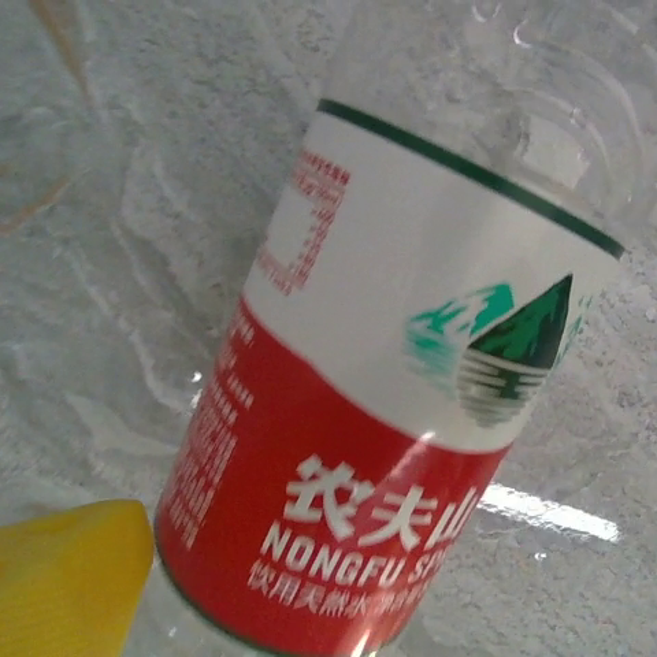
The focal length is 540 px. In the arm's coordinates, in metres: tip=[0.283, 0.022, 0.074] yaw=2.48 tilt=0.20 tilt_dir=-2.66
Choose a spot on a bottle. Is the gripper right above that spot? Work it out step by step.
Bottle: at (496, 143)
Going straight down, the gripper lands at: (413, 531)
Error right in the picture ≈ 0.026 m
Error up in the picture ≈ 0.067 m
Picture right, in the arm's axes = (cos(yaw), sin(yaw)) = (cos(2.48), sin(2.48)) = (-0.789, 0.614)
Picture up, in the arm's axes = (-sin(yaw), cos(yaw)) = (-0.614, -0.789)
Move = error right * picture right + error up * picture up = 0.026 * (-0.789, 0.614) + 0.067 * (-0.614, -0.789) = (-0.062, -0.037) m
New position = tip + move = (0.283, 0.022) + (-0.062, -0.037) = (0.221, -0.015) m
Distance to move = sqrt((-0.062)^2 + (-0.037)^2) = 0.072 m
Lined up (within 0.02 m)? 0.072 >= 0.02, so no
